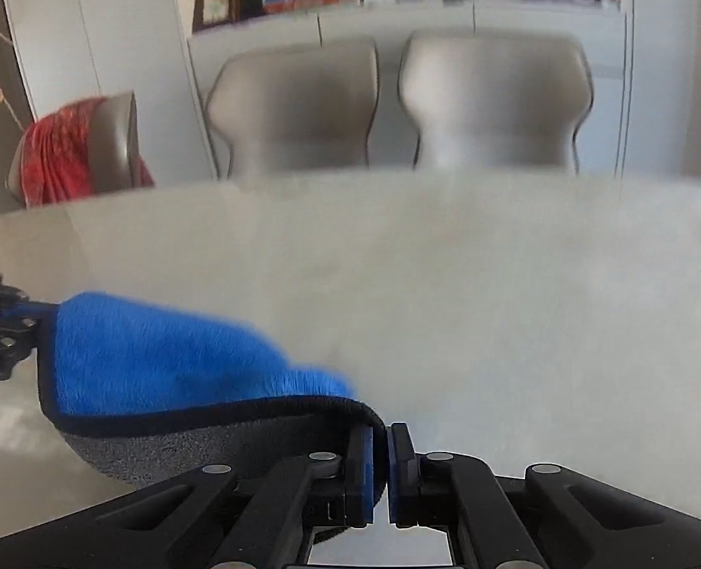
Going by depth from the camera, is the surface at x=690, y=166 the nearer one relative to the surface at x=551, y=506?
nope
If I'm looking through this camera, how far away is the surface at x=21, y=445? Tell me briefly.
Close to 32.2 centimetres.
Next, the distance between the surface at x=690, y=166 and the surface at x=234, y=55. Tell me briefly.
I get 136.9 centimetres.
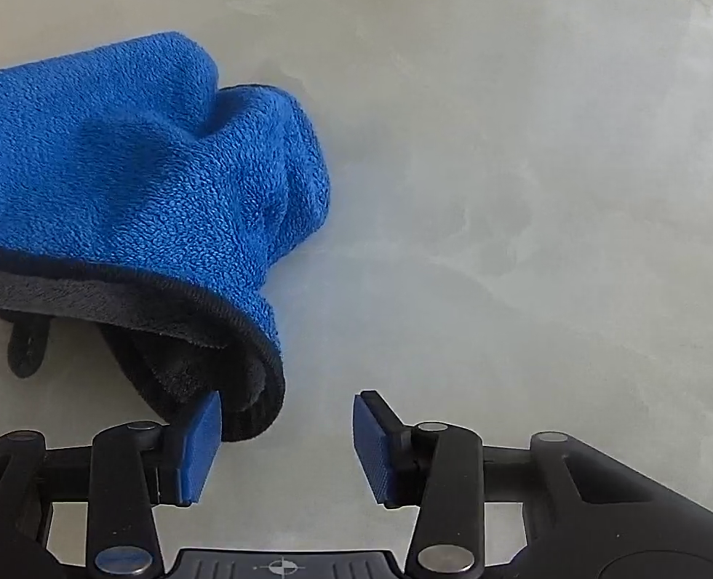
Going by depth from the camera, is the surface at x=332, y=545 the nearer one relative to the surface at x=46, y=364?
yep
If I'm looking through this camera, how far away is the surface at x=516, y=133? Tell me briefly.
Close to 26.7 centimetres.
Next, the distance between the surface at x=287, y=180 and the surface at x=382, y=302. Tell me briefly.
I get 5.9 centimetres.
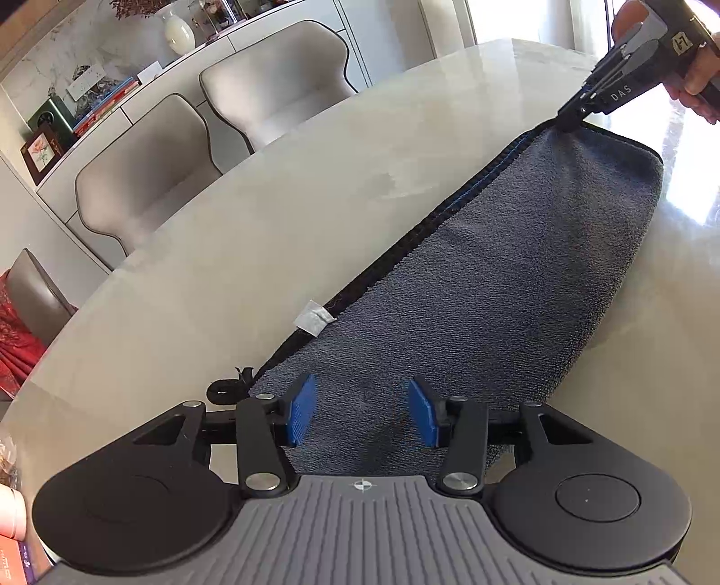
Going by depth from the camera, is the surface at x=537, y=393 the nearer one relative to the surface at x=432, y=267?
yep
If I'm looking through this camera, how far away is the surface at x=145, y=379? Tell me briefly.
Close to 25.0 centimetres.
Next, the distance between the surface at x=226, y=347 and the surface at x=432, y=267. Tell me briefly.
I get 15.9 centimetres.
